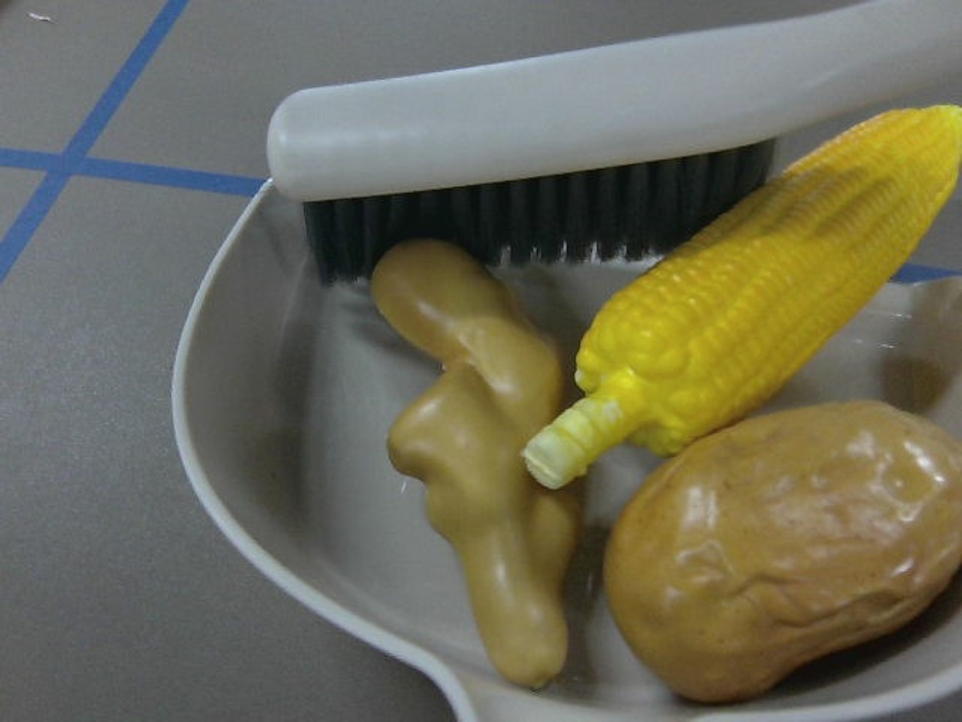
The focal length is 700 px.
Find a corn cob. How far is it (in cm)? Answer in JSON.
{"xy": [707, 334], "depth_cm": 17.3}
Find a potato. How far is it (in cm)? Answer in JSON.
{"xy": [800, 533], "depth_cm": 14.8}
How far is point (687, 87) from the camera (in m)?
0.155
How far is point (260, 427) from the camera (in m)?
0.213
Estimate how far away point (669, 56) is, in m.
0.157
